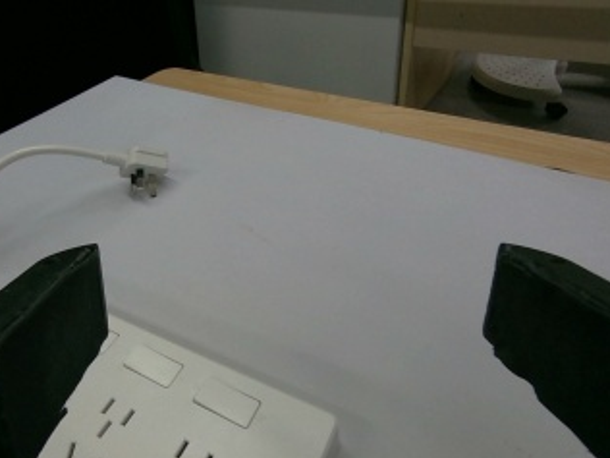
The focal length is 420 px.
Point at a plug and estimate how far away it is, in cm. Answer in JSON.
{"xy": [145, 167], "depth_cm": 35.3}
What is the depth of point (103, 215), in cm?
35.4
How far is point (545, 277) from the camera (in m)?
0.076
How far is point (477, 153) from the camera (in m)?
0.356
